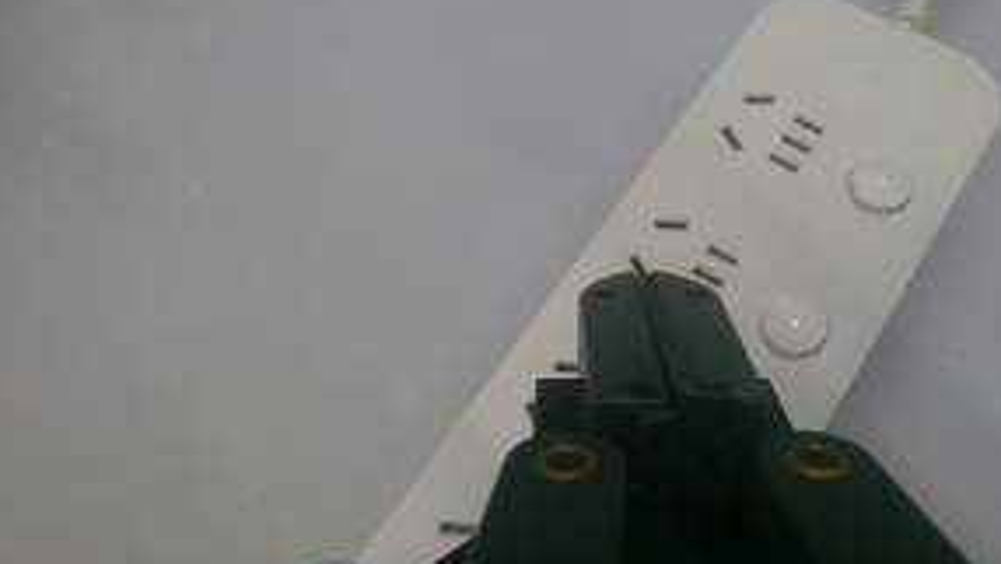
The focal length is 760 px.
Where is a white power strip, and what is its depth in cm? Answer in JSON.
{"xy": [789, 201], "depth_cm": 18.0}
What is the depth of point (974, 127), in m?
0.183
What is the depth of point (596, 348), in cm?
8.8
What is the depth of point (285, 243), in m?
0.223
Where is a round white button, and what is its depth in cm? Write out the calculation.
Position in the image: (792, 320)
Edge pixels: (761, 329), (827, 329)
Span in the image = 827 - 761 = 66 px
True span ≈ 1.4 cm
Distance from the camera = focal length * true span / span in the image = 760 * 1.4 / 66 = 16.1 cm
